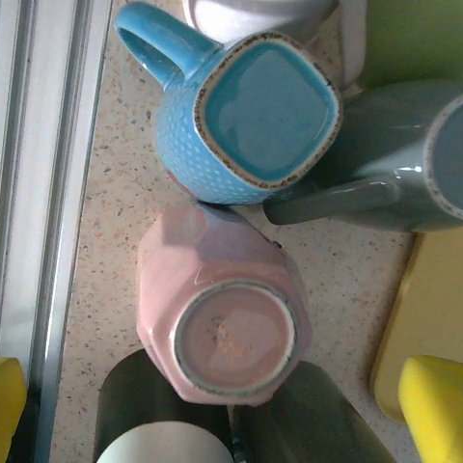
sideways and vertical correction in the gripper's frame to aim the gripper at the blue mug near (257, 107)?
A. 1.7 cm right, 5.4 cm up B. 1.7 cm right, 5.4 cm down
A
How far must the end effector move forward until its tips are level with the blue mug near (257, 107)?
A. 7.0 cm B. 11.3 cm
A
